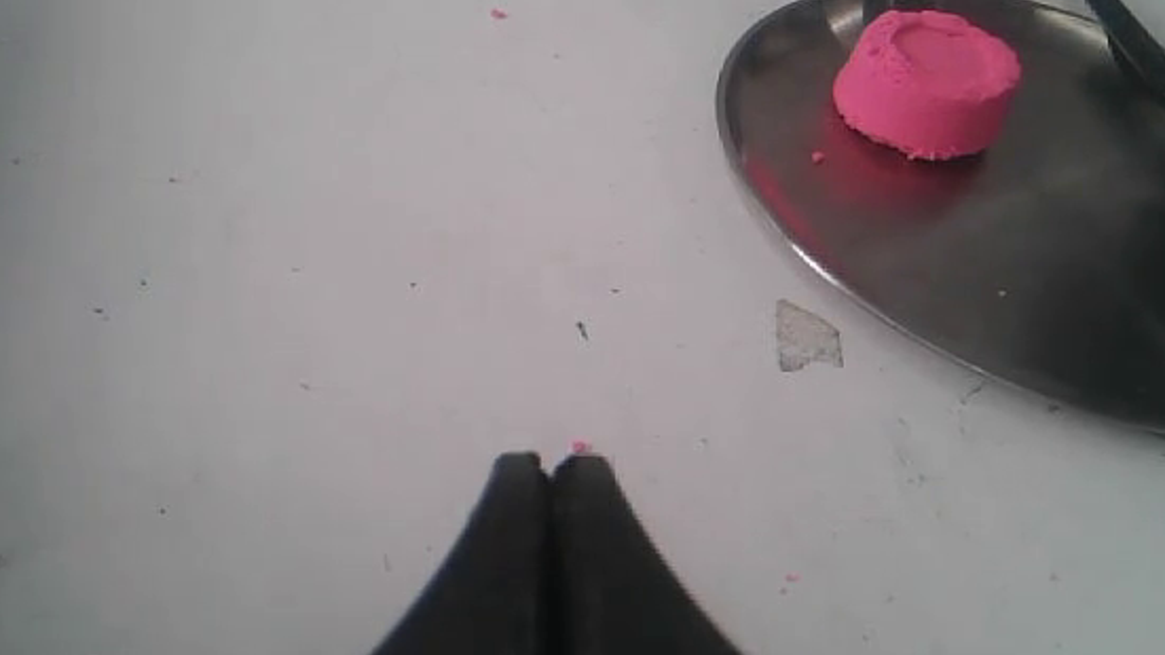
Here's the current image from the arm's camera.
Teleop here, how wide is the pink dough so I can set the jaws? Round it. ~6 centimeters.
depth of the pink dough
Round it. ~40 centimeters.
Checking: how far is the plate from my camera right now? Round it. ~38 centimeters.
